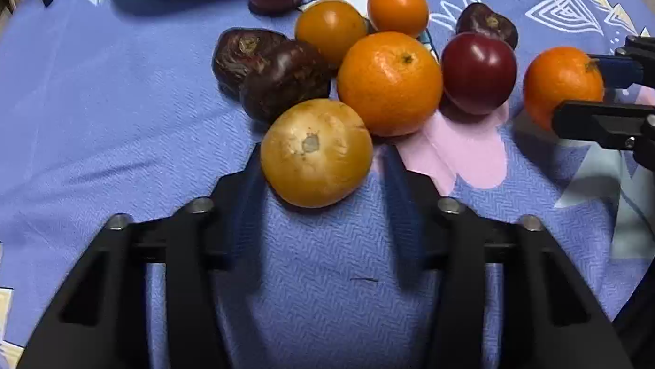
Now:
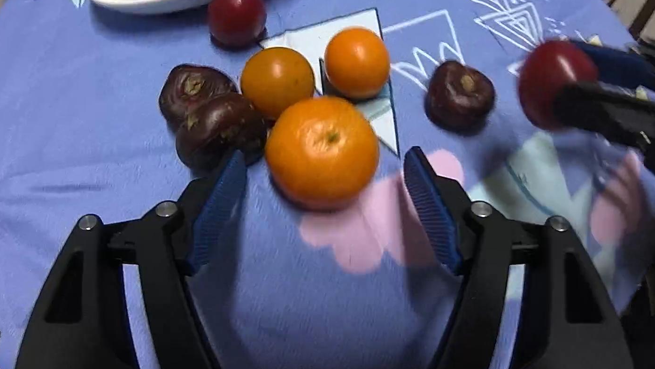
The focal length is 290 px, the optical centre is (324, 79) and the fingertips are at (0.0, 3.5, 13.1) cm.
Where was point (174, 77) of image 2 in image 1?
[226, 39]
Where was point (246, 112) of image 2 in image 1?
[314, 55]
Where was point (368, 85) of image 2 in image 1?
[413, 27]
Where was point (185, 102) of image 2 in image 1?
[242, 60]
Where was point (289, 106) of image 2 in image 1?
[353, 44]
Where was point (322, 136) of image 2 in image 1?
[398, 57]
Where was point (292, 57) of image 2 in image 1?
[343, 6]
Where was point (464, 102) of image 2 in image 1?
[494, 37]
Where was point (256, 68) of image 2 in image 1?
[310, 21]
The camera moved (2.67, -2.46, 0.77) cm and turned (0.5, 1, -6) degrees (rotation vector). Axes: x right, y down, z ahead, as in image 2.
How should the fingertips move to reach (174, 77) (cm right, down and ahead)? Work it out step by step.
Match in image 1: (226, 39)
Lens distortion: too large to triangulate
Depth ~ 14.0 cm
Right of the camera ~ -8.0 cm
Down from the camera ~ -0.1 cm
From the fingertips = (right, down, depth) - fingertips = (-8.0, -0.1, 14.0) - (0.0, 3.5, 13.1) = (-8.0, -3.6, 0.9) cm
Between the fingers? no
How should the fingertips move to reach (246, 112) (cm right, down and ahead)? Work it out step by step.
Match in image 1: (314, 55)
Lens distortion: small
Without the rotation = (314, 55) rotated by (-0.5, -1, 6) degrees = (311, 56)
Disparity in x = 311 - 246 = 65 px
Pixels from centre = 311 - 324 = -13 px
Depth = (focal length * move right - pixels from centre * move ahead) / disparity = (290 * 2.67 - (-13) * 0.77) / 65 = (774.3 - (-10.01)) / 65 = 784.31 / 65 = 12.1 cm
Right of the camera = (x - centre x) * depth / focal length = (246 - 324) * 12.1 / 290 = -3.3 cm
Down from the camera = (y - centre y) * depth / focal length = (112 - 79) * 12.1 / 290 = 1.4 cm
From the fingertips = (right, down, depth) - fingertips = (-3.3, 1.4, 12.1) - (0.0, 3.5, 13.1) = (-3.3, -2.1, -1.0) cm
Between the fingers? no
